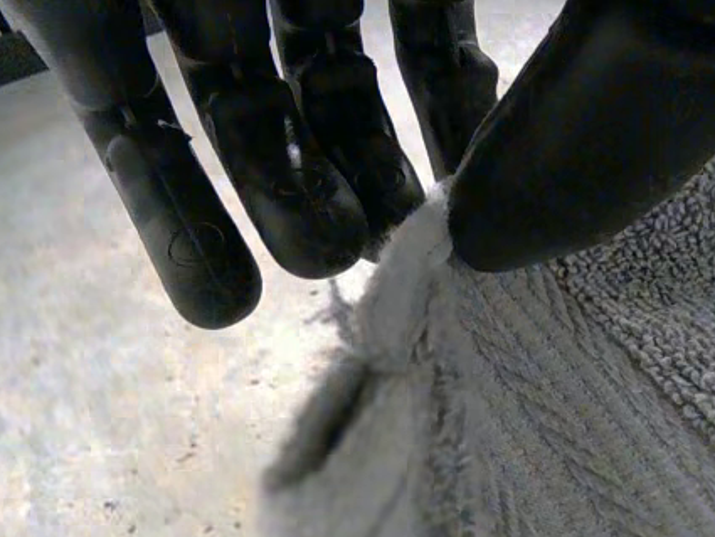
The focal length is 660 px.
Operator: Check if the spot at <115, 226> is closer to camera than the spot at <246, 367>.
Robot: no
Operator: The spot at <263, 504> and the spot at <37, 350>: which one is nearer to the camera?
Robot: the spot at <263, 504>
Operator: Give me the range from the camera to the spot at <125, 499>. Round it.
Robot: approximately 59 cm
Operator: Now determine: the spot at <10, 354> or the spot at <22, 211>, which is farther from the camera?
Robot: the spot at <22, 211>
Operator: Please estimate how far the spot at <10, 354> lies from the spot at <37, 350>. Round it.
Robot: approximately 3 cm
Operator: What's the as-the-crow-flies distance from the spot at <125, 499> to the spot at <246, 367>? Round it.
Robot: approximately 16 cm
Operator: Give the 3D distance separating the spot at <263, 504> and the spot at <22, 211>. Round it.
Robot: approximately 56 cm
